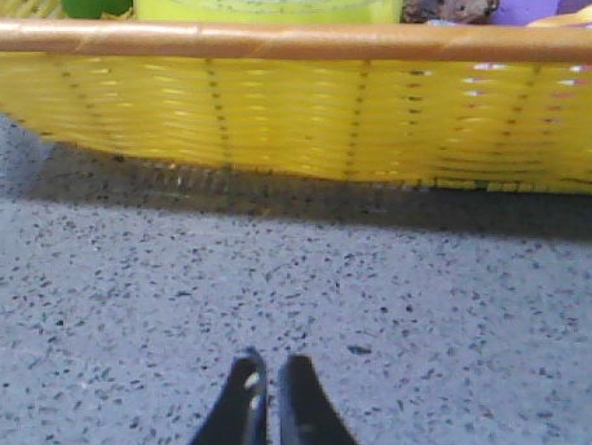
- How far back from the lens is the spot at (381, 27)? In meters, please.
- 0.174 m
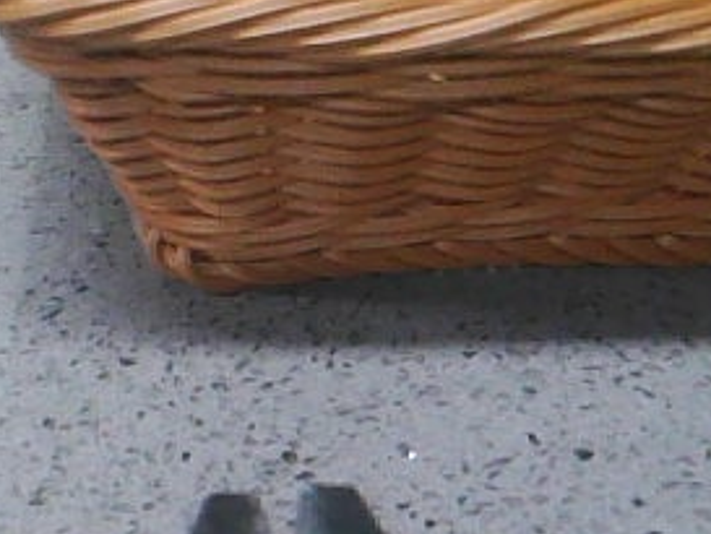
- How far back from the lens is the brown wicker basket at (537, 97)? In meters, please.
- 0.188 m
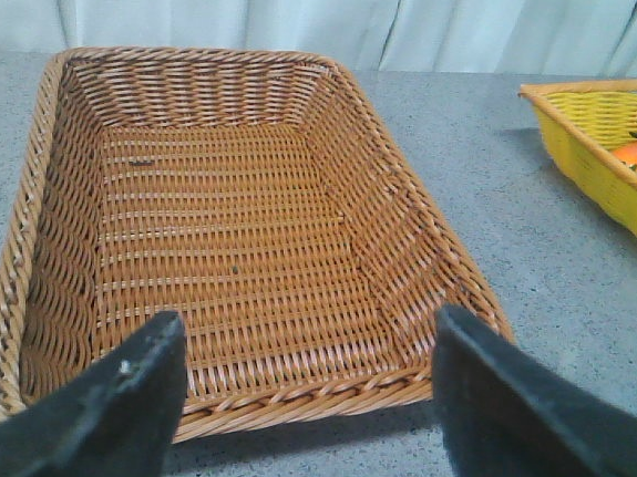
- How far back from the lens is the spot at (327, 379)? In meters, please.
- 0.302 m
